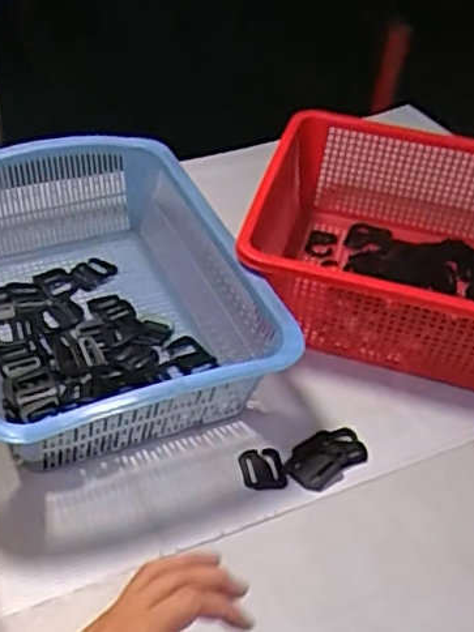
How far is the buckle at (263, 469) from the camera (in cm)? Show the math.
Edge pixels: (239, 466), (284, 467)
True size ~ 3.7 cm
Size in pixels = sqrt((284 - 239)**2 + (467 - 466)**2) = 45 px
Focal length ~ 770 px
Depth = focal length * true size / size in pixels = 770 * 3.7 / 45 = 63.3 cm
